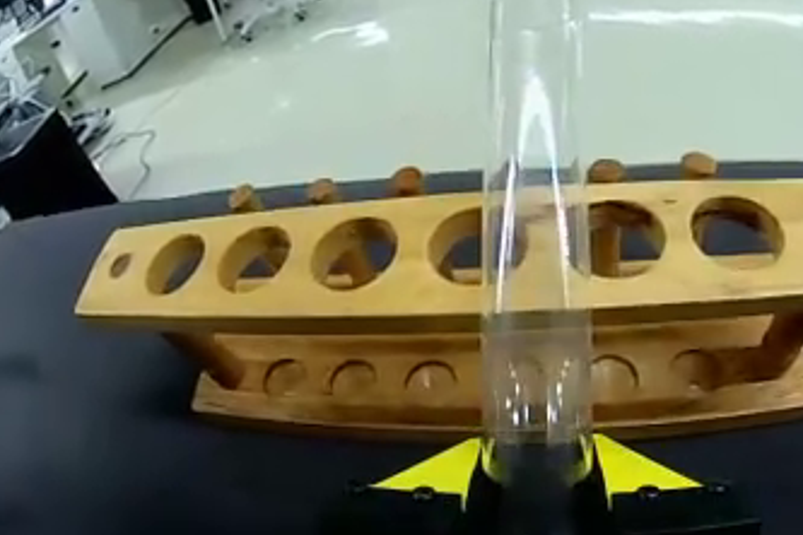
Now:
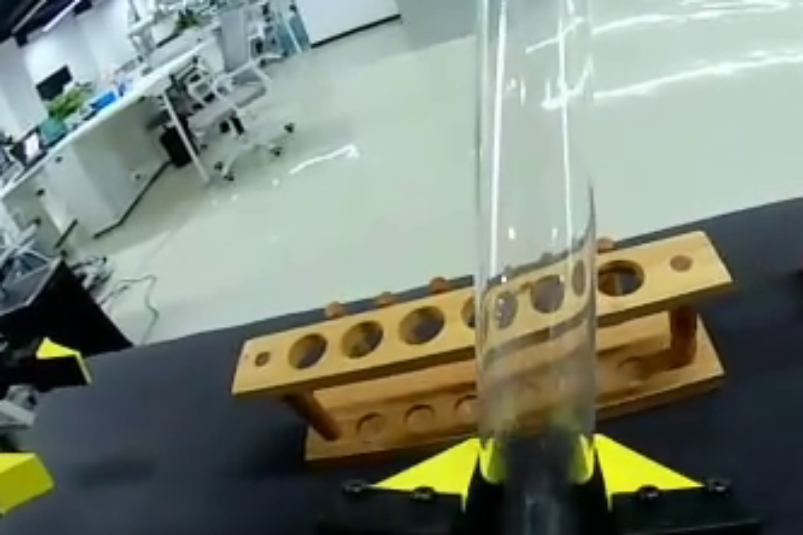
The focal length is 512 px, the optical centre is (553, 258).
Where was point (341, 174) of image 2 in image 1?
[364, 47]
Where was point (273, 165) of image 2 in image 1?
[296, 29]
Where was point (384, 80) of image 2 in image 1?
out of view
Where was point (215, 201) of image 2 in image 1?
[230, 60]
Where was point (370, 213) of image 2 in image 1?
[384, 91]
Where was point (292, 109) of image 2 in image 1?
out of view
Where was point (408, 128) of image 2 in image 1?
[441, 12]
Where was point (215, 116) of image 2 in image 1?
out of view
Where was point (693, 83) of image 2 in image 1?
[747, 22]
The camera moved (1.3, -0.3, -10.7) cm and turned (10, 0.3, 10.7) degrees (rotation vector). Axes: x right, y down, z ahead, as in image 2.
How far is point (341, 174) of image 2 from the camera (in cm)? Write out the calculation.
Same point in image 1: (364, 47)
Lens distortion: too large to triangulate
Depth by eye ≈ 226.5 cm
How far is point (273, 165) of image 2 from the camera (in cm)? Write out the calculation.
Same point in image 1: (296, 29)
Lens distortion: too large to triangulate
Depth by eye ≈ 253.4 cm
